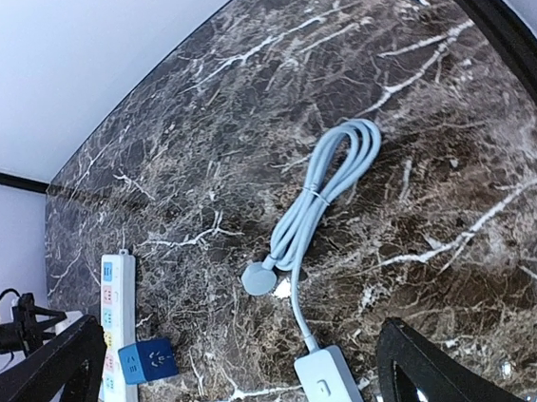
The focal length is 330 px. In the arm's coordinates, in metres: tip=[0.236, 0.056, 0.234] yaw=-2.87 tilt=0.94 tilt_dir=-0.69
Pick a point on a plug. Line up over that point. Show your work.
Plug: at (327, 380)
Spot straight below the gripper: (397, 284)
Gap right in the image ≈ -0.060 m
Gap up in the image ≈ -0.090 m
Image right, in the arm's axes = (cos(yaw), sin(yaw)) = (cos(-2.87), sin(-2.87)) = (-0.963, -0.268)
Image up, in the arm's axes = (-sin(yaw), cos(yaw)) = (0.268, -0.963)
Move = gap right × image right + gap up × image up = -0.060 × (-0.963, -0.268) + (-0.090) × (0.268, -0.963) = (0.034, 0.103) m
Goal = tip + move = (0.236, 0.056) + (0.034, 0.103) = (0.270, 0.159) m
Distance to move = √(0.034² + 0.103²) = 0.108 m
Lined up already (within 0.02 m)? 0.108 ≥ 0.02, so no
